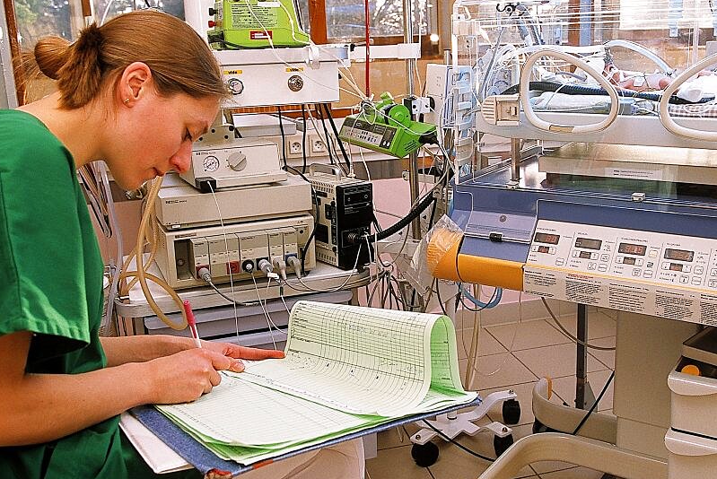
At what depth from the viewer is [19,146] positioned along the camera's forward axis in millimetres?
1047

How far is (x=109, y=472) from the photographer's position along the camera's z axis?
3.70 feet

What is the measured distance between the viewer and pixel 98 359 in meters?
1.28

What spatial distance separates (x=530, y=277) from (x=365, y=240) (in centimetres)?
62

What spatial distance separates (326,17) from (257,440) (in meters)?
2.38

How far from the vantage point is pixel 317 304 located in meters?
1.49

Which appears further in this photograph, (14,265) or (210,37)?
(210,37)

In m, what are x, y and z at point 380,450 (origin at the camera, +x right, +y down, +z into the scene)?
(0.07, 0.68, 2.58)

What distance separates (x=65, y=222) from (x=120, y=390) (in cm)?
26

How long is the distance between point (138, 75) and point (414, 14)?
139 cm

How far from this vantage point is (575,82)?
1.87m

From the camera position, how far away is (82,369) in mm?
1247

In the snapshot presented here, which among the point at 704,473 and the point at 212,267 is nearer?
the point at 704,473

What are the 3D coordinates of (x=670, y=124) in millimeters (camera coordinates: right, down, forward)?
(615, -227, 1571)

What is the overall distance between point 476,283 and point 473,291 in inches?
46.5

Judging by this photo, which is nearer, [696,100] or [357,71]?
[696,100]

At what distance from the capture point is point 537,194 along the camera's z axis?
5.94 ft

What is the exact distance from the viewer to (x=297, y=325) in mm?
1491

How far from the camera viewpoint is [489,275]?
1779 mm

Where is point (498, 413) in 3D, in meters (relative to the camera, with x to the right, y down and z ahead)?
(0.49, 0.62, 2.83)

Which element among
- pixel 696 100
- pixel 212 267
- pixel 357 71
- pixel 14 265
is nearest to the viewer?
pixel 14 265

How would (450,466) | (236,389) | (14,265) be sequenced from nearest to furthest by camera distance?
(14,265) < (236,389) < (450,466)

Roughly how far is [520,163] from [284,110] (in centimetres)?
141
